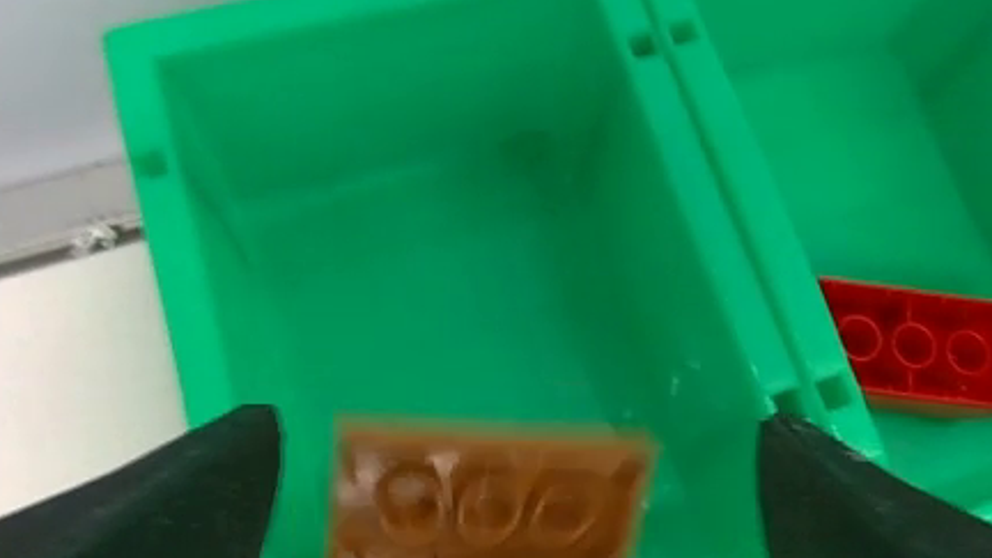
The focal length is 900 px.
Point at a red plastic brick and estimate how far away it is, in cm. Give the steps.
Pixel: (928, 352)
Edge pixels: (915, 409), (930, 293)
Span in pixels = sqrt((930 - 915)^2 + (409 - 293)^2) = 117 px
Physical span ≈ 3.3 cm
Distance = focal length * physical span / span in pixels = 900 * 3.3 / 117 = 25.4 cm
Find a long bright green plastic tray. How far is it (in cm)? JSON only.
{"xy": [928, 88], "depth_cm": 28.5}
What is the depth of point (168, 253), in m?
0.177
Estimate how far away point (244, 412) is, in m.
0.141
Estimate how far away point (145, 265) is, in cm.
25.7
